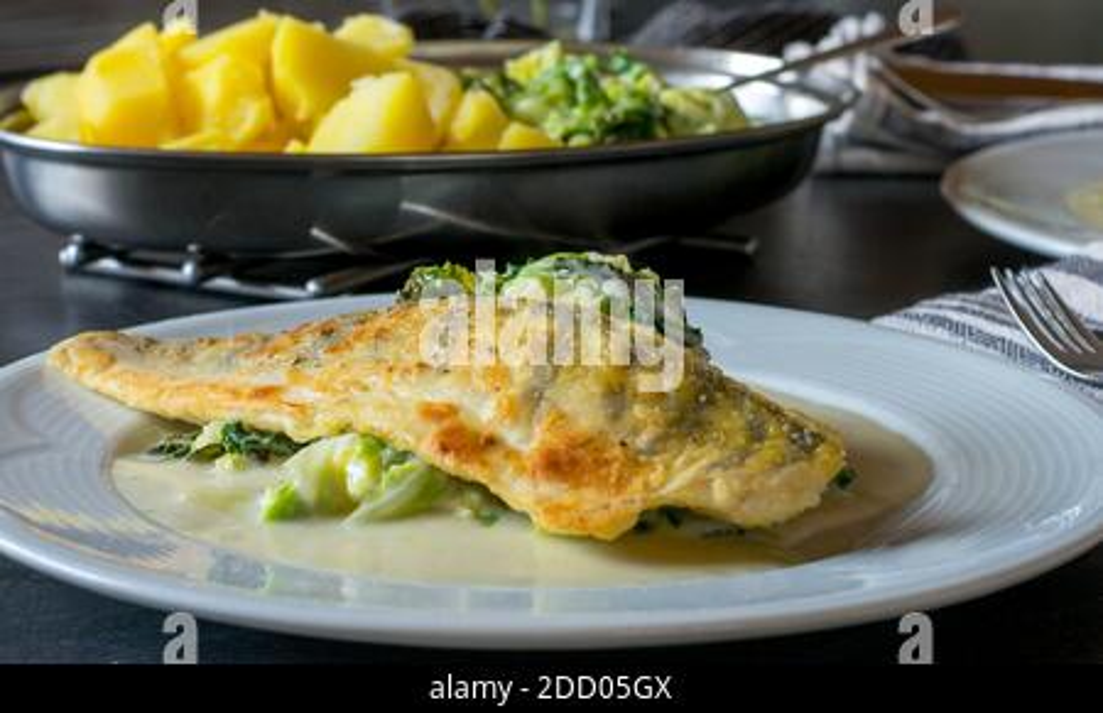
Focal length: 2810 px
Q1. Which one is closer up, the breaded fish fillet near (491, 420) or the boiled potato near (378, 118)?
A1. The closer one is the breaded fish fillet.

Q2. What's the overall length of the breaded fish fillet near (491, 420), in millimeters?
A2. 193 millimeters, roughly.

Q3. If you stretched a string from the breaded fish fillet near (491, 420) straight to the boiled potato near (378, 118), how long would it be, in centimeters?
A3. Straight line: 31.4 centimeters.

